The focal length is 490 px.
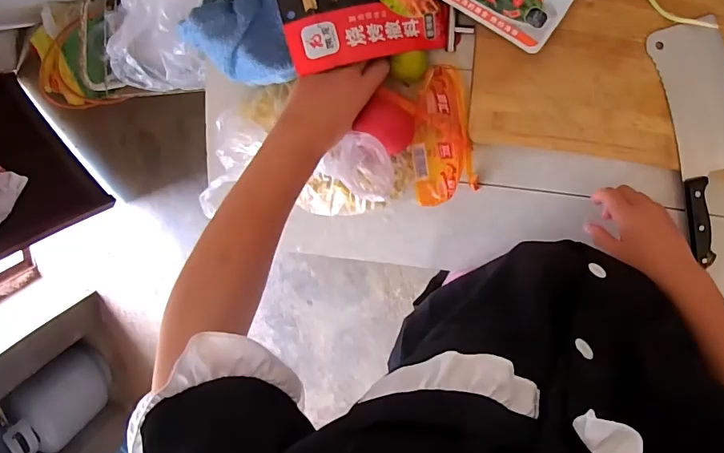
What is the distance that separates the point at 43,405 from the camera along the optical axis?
1.71 metres

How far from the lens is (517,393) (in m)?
0.24

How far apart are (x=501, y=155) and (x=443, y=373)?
0.34 m

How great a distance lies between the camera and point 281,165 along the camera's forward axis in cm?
41.6

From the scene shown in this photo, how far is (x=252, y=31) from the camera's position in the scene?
505mm

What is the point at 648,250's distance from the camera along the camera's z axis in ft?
1.30

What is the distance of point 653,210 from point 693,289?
4.08 inches

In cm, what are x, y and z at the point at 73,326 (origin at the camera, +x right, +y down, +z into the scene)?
(-132.2, 40.8, 190.6)

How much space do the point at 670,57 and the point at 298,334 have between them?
1.51 metres

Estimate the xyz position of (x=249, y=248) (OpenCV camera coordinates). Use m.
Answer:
(-0.092, 0.017, 0.395)

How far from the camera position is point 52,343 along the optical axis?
1.78 metres

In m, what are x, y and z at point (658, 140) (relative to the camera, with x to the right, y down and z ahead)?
(0.323, -0.102, 0.468)

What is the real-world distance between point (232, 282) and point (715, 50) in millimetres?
542

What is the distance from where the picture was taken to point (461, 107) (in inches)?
20.49

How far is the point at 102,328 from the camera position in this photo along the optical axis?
2.04m

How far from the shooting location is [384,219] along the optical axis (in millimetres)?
600
